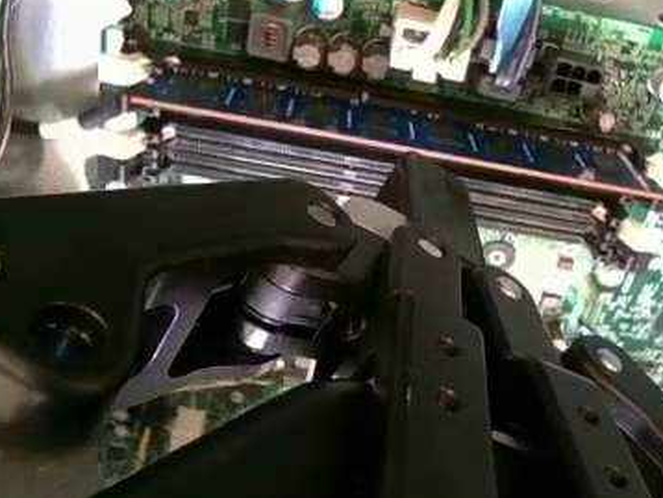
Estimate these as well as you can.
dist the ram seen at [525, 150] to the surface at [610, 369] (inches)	4
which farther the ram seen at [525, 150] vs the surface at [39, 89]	surface at [39, 89]
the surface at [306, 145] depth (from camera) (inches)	8
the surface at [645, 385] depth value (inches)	4
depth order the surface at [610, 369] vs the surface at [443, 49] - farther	surface at [443, 49]
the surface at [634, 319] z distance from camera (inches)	10
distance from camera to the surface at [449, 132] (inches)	7
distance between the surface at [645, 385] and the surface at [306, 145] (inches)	5
